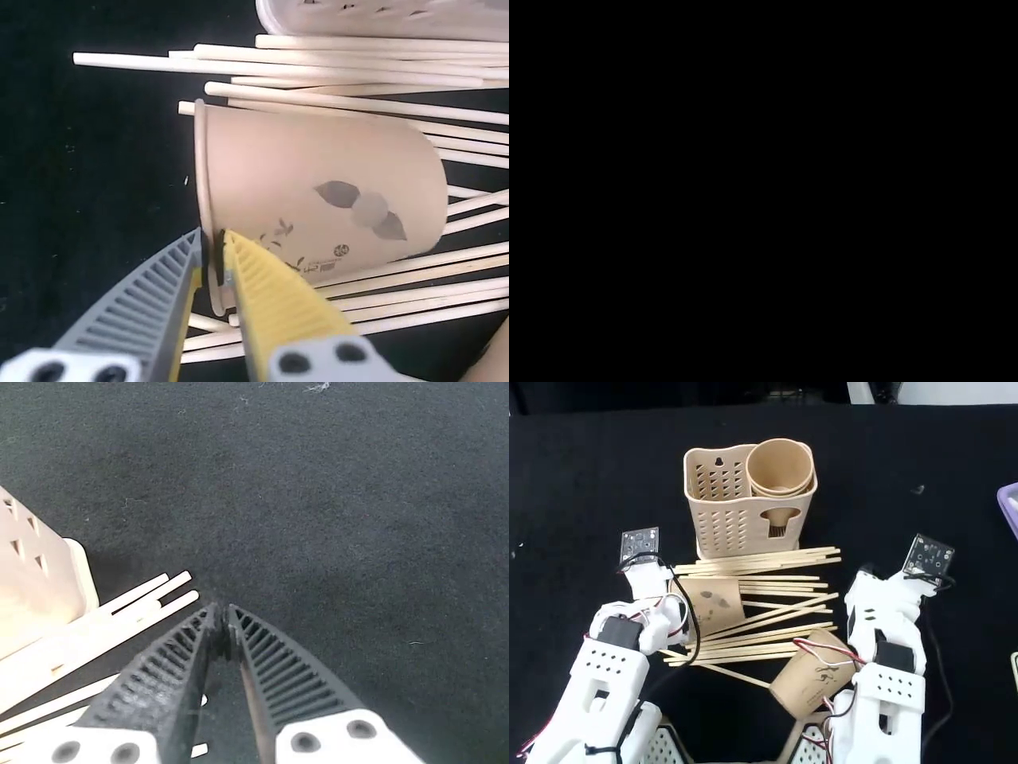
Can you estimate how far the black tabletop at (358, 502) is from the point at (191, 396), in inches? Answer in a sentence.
The point at (191, 396) and the black tabletop at (358, 502) are 6.1 inches apart.
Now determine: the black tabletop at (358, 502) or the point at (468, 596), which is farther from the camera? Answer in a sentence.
Of the black tabletop at (358, 502) and the point at (468, 596), the more distant from the viewpoint is the black tabletop at (358, 502).
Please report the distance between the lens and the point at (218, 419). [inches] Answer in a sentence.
Along the camera's viewing axis, the point at (218, 419) is 10.2 inches out.
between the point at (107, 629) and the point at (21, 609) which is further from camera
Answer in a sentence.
Checking the point at (107, 629) against the point at (21, 609), the farther from the camera turns out to be the point at (107, 629).
